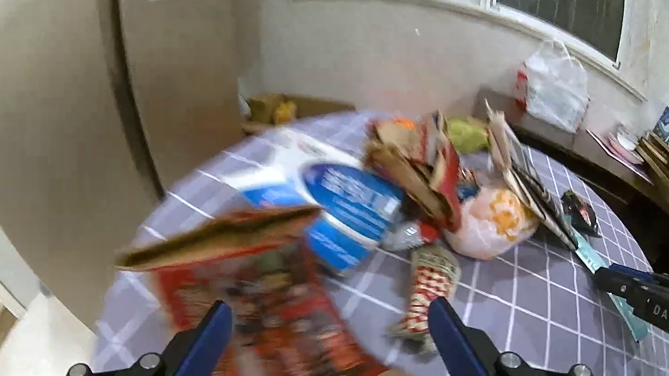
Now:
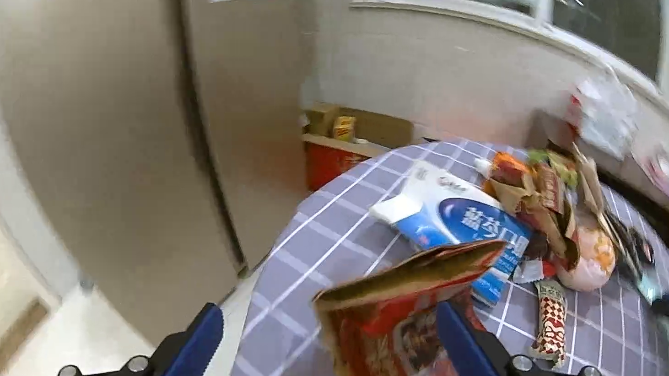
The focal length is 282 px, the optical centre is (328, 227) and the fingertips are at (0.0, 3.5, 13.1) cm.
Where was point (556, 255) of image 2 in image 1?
[429, 215]
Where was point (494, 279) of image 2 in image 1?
[354, 246]
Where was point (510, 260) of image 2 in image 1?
[378, 224]
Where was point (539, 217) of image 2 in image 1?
[394, 171]
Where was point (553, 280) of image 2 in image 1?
[440, 247]
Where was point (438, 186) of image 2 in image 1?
[300, 152]
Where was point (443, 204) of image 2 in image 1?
[305, 170]
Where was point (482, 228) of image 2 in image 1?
[344, 191]
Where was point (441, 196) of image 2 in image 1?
[301, 161]
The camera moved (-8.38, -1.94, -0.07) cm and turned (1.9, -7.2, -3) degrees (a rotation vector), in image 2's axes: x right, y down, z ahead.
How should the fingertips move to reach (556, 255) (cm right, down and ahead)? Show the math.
Match in image 1: (429, 215)
Lens distortion: too large to triangulate
Depth ≈ 15.3 cm
Right of the camera ≈ 16.5 cm
Down from the camera ≈ 2.1 cm
From the fingertips = (right, down, depth) − fingertips = (16.5, 2.1, 15.3) − (0.0, 3.5, 13.1) = (16.5, -1.4, 2.2) cm
If I closed now, would that point be between the fingertips? no
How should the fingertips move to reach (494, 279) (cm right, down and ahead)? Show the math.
Match in image 1: (354, 246)
Lens distortion: too large to triangulate
Depth ≈ 16.7 cm
Right of the camera ≈ 11.4 cm
Down from the camera ≈ 3.6 cm
From the fingertips = (right, down, depth) − fingertips = (11.4, 3.6, 16.7) − (0.0, 3.5, 13.1) = (11.4, 0.1, 3.6) cm
If I closed now, would that point be between the fingertips? no
